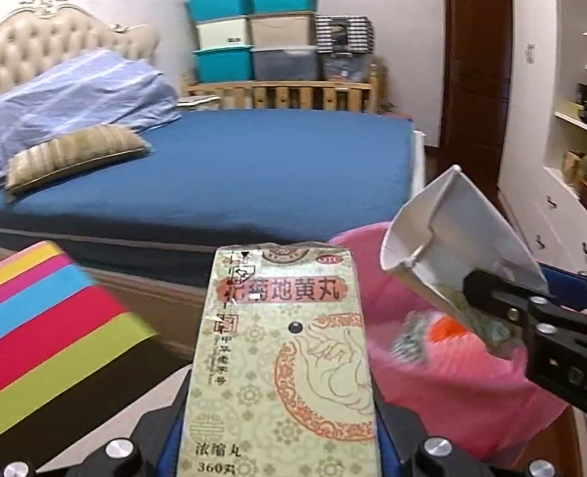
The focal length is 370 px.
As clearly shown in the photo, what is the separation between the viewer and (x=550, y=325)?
10.5cm

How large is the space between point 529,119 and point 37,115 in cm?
255.9

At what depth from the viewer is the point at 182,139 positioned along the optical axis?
1469mm

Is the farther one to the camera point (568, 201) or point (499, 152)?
point (499, 152)

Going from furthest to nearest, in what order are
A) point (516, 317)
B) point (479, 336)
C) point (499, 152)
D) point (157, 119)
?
point (499, 152) → point (157, 119) → point (479, 336) → point (516, 317)

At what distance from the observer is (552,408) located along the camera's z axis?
0.595 ft

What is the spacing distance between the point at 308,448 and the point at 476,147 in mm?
3823

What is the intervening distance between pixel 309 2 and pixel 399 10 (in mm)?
1094

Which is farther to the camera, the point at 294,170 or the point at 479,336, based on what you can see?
the point at 294,170

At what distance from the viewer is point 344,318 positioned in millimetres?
110

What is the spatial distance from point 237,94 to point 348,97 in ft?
3.297

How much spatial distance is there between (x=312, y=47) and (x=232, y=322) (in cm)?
310.6

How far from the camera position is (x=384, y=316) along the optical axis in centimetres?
38.6

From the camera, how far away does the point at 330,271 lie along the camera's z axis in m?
0.125

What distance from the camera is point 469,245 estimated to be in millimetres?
158

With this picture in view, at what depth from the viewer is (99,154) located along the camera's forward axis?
113.3cm

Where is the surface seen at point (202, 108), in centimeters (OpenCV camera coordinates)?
(-76.8, -114.2, 296.2)

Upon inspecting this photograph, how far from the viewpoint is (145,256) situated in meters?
0.822

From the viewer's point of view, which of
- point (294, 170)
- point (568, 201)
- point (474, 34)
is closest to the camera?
point (294, 170)

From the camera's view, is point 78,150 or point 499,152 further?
point 499,152

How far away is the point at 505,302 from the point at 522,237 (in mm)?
2007

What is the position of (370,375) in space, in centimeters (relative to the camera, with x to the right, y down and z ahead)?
(2.2, 3.8, 9.5)

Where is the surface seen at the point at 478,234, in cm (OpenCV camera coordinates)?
(8.5, -0.4, 15.4)
